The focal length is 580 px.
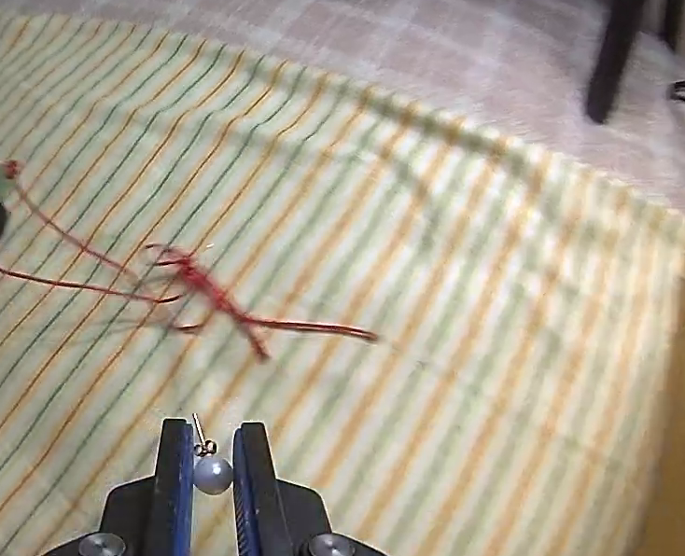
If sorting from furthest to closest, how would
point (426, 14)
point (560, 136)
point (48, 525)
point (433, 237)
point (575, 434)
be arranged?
point (426, 14)
point (560, 136)
point (433, 237)
point (575, 434)
point (48, 525)

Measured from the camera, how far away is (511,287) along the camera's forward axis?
0.195 meters

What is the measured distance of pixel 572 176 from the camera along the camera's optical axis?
21.7 centimetres

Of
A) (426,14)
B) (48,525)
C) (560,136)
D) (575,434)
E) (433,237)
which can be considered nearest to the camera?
(48,525)

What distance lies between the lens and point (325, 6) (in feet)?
0.866

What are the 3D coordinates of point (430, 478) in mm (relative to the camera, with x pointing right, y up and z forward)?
(28, -58, 163)

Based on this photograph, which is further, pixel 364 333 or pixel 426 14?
pixel 426 14

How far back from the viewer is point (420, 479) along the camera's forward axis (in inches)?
6.38

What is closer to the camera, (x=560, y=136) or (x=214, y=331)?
(x=214, y=331)

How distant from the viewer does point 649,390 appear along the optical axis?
0.595 ft

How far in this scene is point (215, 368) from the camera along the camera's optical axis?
0.564ft

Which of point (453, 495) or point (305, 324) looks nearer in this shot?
point (453, 495)

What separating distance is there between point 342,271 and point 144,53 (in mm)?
139

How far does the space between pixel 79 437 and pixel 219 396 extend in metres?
0.045

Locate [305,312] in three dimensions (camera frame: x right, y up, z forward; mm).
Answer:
(-12, -11, 184)

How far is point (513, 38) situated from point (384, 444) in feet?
0.695

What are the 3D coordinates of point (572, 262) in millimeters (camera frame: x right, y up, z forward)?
(86, 6, 202)

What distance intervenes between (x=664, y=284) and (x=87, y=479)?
218mm

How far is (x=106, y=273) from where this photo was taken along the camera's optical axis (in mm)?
184

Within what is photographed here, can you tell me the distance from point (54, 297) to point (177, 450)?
101 millimetres

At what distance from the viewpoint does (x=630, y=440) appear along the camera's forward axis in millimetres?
172

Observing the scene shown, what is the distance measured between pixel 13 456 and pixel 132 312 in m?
0.062

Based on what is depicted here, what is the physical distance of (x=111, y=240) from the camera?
0.622 ft
